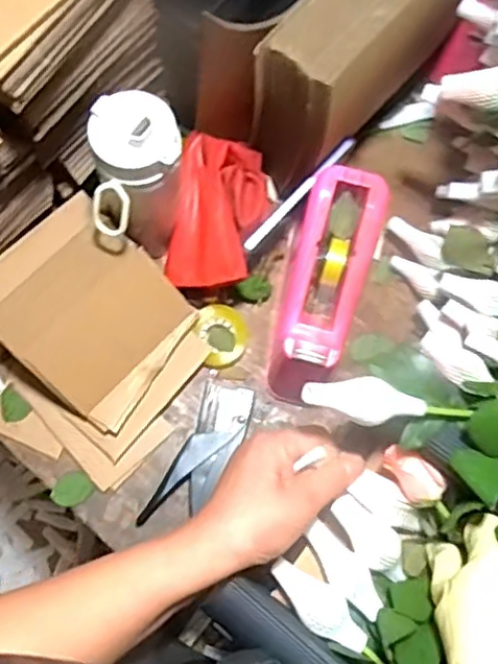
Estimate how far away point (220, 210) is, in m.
0.595
